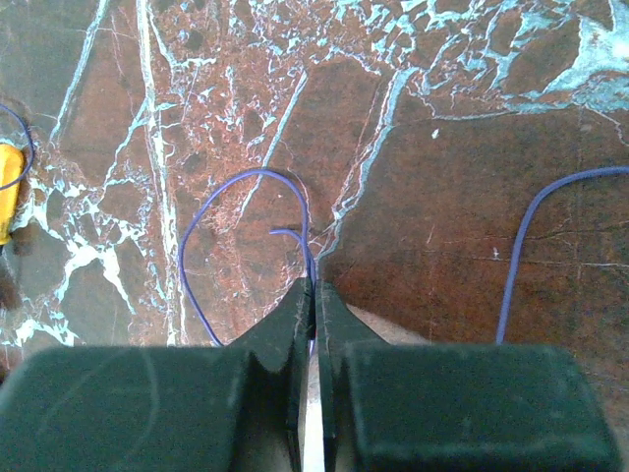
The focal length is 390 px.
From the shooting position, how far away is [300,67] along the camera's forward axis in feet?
0.485

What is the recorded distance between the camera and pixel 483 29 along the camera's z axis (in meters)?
0.116

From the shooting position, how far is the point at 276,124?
0.156 m

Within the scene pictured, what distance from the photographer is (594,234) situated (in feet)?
0.355

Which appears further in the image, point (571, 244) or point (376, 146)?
point (376, 146)

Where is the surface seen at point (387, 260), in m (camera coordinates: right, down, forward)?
(0.026, 0.008, 0.140)

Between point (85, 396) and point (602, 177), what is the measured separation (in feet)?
0.416

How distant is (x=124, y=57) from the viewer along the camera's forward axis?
0.648ft

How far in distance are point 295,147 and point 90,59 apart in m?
0.145

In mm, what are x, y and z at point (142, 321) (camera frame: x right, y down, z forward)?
(-98, 46, 217)

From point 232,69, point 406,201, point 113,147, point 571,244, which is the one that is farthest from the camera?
point 113,147

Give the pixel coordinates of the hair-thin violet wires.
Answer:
(182, 257)

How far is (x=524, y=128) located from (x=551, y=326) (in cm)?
6.0

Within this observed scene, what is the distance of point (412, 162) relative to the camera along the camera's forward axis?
0.131 meters

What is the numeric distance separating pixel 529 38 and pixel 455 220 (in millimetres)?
57

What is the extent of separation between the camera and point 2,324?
0.311 metres

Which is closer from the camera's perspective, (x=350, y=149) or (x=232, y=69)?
(x=350, y=149)

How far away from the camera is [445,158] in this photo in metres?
0.126
